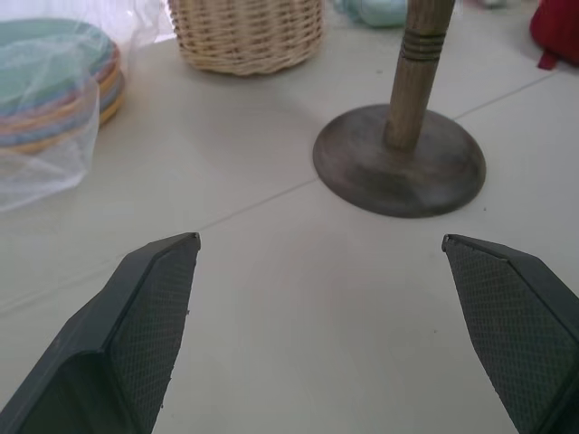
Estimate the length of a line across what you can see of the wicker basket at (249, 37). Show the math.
Actual span ≈ 17.4 cm
Edge pixels: (177, 37), (320, 37)
Span in pixels = 320 − 177 = 143 px
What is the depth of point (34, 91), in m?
0.31
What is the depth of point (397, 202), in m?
0.28
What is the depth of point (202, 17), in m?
0.39
